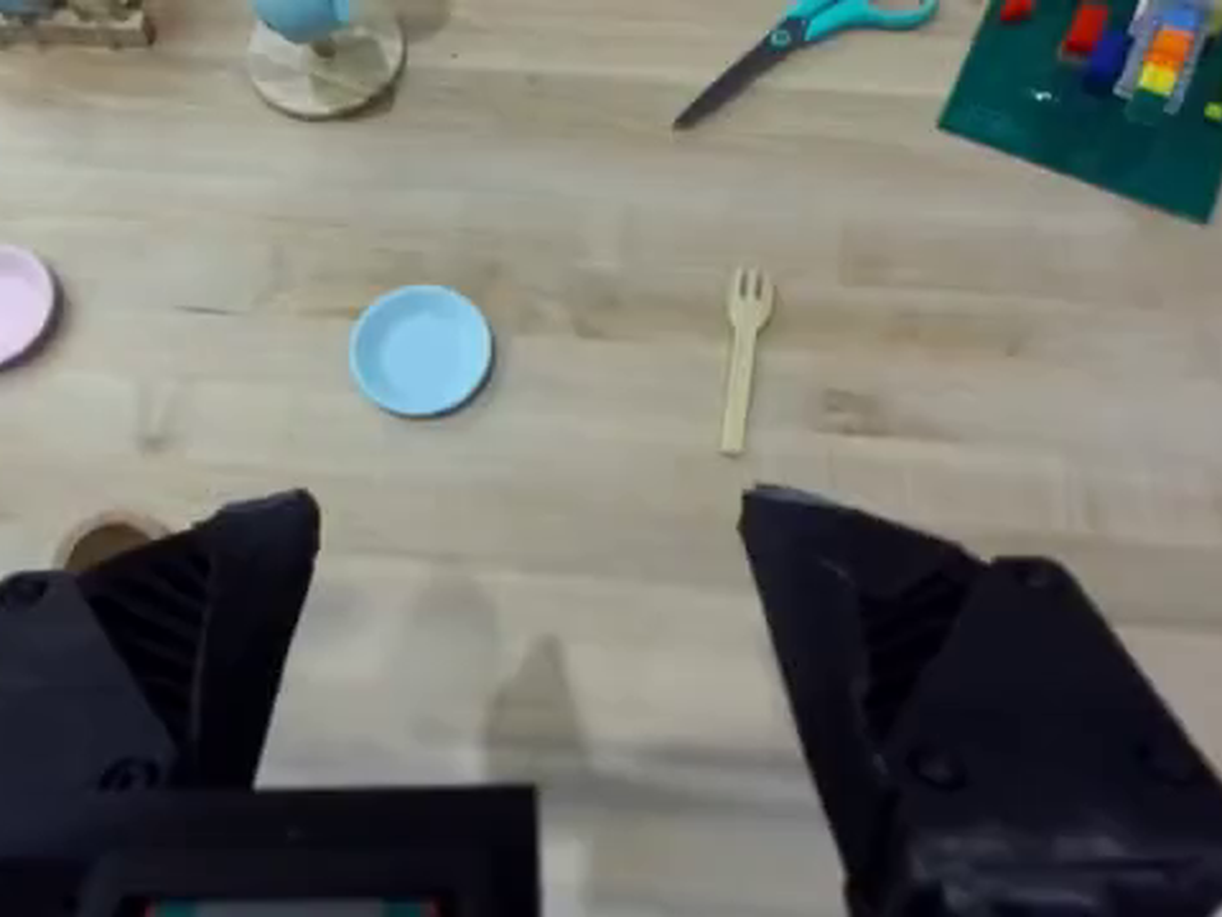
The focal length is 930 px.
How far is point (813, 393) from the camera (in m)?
0.512
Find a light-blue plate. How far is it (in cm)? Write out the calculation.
Pixel: (423, 342)
Endpoints: (350, 351), (492, 351)
Apparent size = 492 - 350 = 142 px
Actual size ≈ 7.9 cm
Depth = focal length · actual size / apparent size = 930 · 7.9 / 142 = 51.7 cm
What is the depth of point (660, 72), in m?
0.587
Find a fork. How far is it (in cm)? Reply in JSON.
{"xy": [752, 291], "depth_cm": 53.0}
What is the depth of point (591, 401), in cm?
51.5
